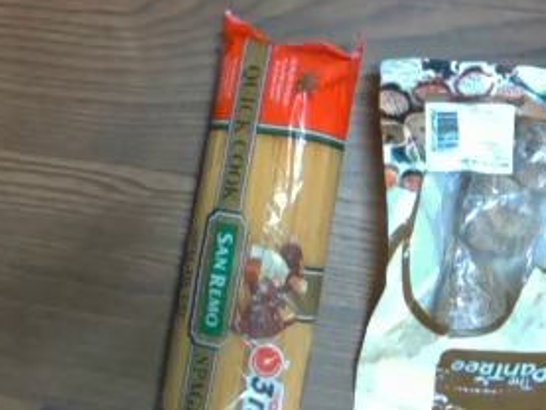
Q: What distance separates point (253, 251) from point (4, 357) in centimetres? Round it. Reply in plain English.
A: roughly 18cm
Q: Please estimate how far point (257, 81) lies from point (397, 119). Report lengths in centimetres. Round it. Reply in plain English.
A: About 8cm.
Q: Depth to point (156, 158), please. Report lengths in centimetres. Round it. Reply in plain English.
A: About 41cm from the camera.
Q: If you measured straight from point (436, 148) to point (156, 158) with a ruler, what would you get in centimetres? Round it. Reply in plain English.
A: They're about 17cm apart.
